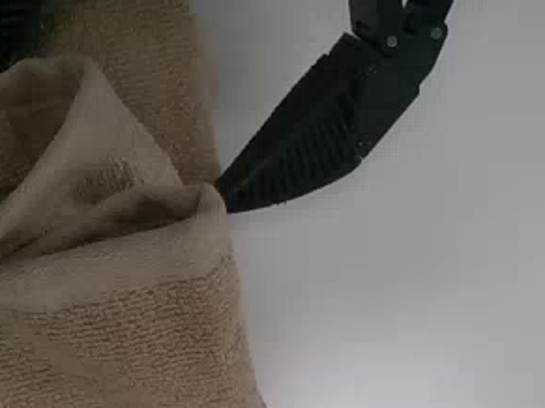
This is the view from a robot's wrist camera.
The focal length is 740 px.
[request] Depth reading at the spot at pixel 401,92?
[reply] roughly 25.7 cm
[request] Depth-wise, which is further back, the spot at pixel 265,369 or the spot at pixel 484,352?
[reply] the spot at pixel 484,352
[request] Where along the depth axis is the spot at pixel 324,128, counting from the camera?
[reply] roughly 25.7 cm
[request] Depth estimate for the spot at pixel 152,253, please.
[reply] roughly 22.0 cm
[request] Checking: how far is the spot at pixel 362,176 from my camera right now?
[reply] roughly 34.0 cm
